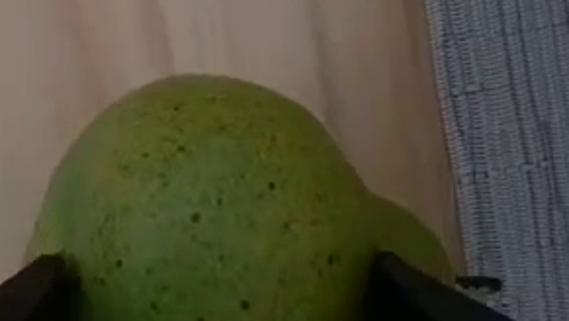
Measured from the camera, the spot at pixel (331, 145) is 11 centimetres away.
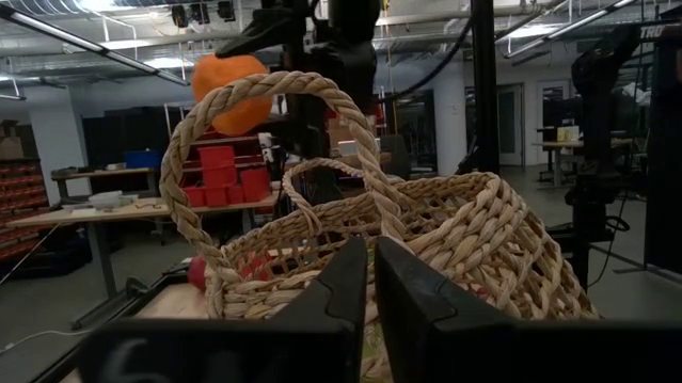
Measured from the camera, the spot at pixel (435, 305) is 6 centimetres away.
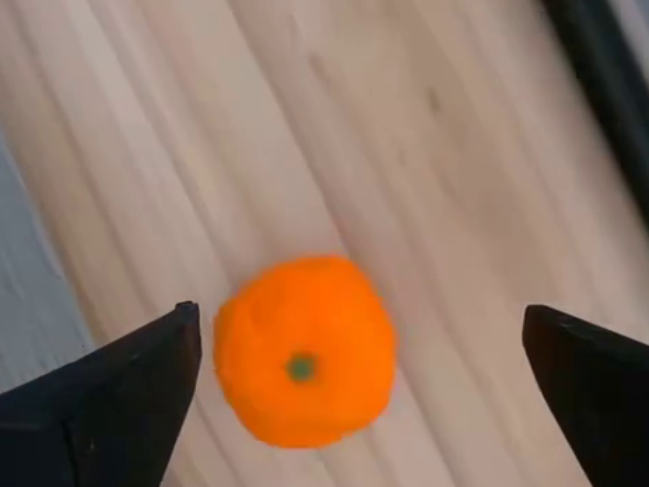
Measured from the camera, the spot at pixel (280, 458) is 21 centimetres away.
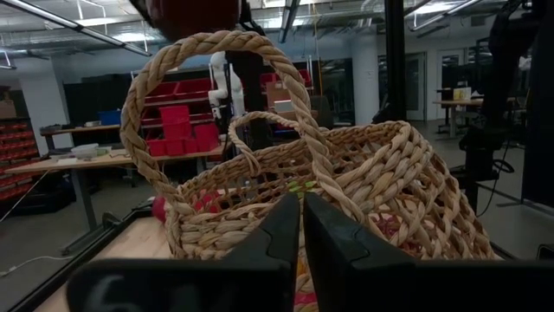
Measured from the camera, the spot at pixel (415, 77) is 511 centimetres away.
